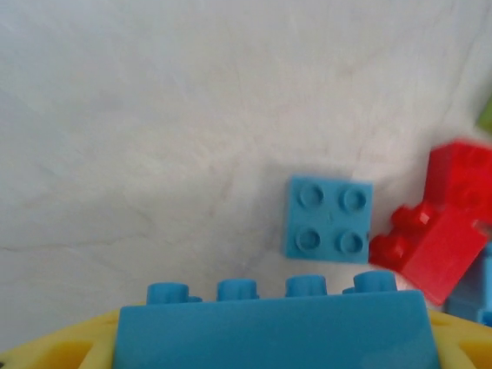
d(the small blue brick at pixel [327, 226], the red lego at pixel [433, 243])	37 mm.
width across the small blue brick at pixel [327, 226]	32 mm.
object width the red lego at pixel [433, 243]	34 mm.
